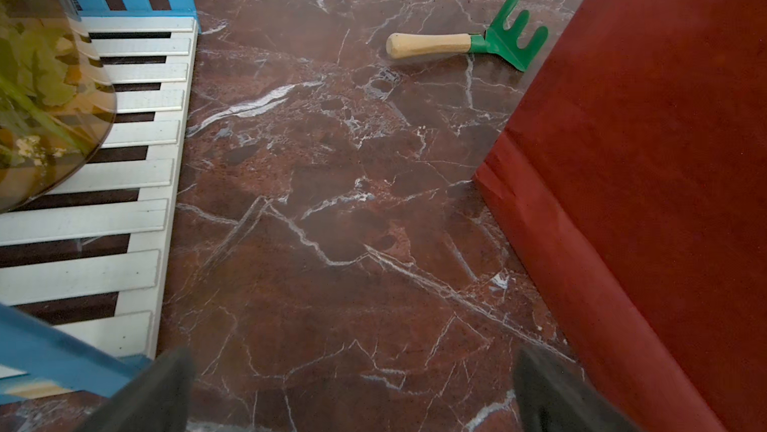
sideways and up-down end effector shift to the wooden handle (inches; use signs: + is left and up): (-1.9, 1.7)
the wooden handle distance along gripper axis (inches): 10.8
